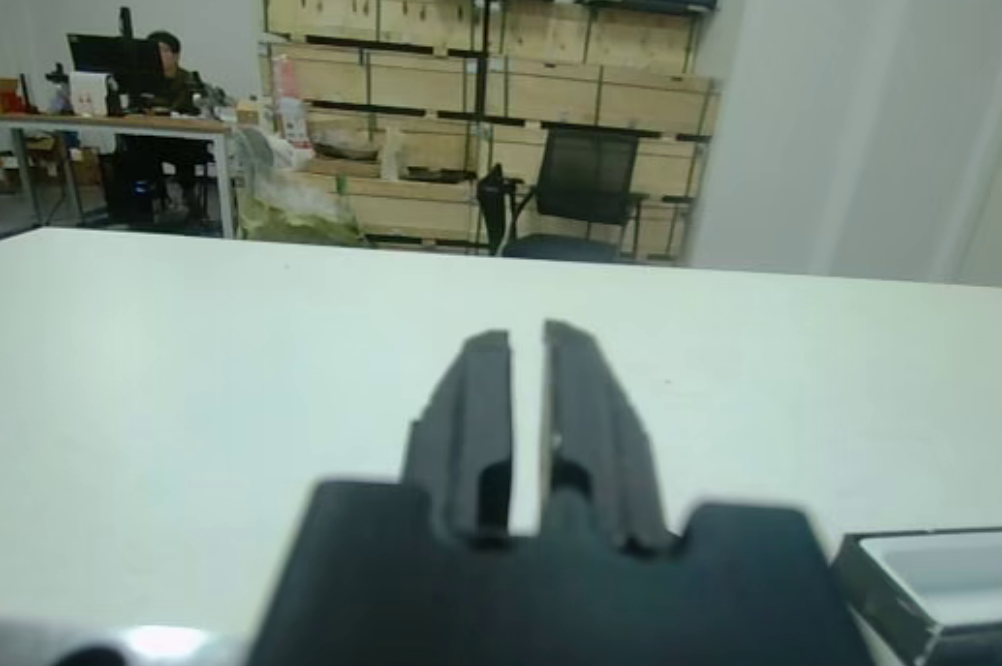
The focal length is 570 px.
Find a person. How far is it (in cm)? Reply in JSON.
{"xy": [161, 64], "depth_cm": 315.6}
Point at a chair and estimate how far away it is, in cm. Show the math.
Position in the image: (586, 188)
Opposite edges: (477, 195), (638, 195)
Size in the image = 638 - 477 = 161 px
Real size ≈ 78.2 cm
Depth = focal length × real size / size in the image = 570 × 78.2 / 161 = 276.9 cm
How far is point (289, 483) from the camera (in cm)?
26.1
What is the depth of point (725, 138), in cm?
276.2
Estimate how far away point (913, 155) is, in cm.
273.2
